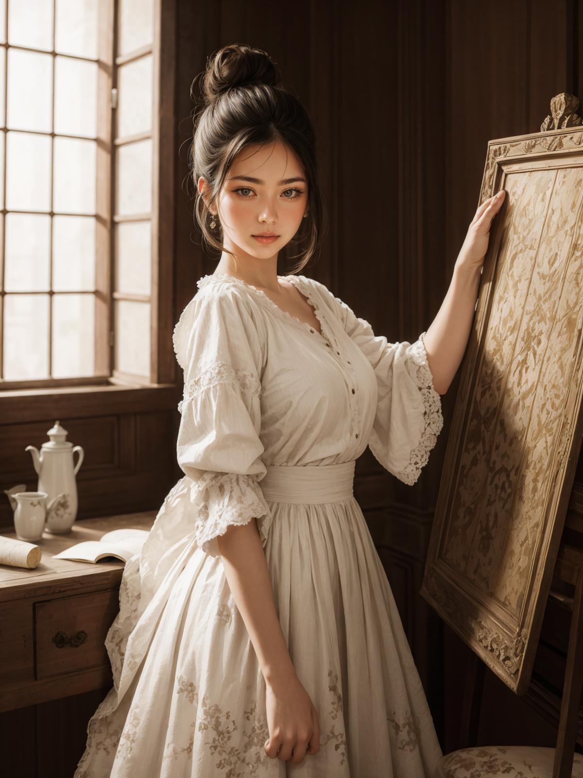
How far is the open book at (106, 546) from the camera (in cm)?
218.8
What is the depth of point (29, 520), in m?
2.277
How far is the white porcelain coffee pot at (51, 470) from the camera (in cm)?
241.6
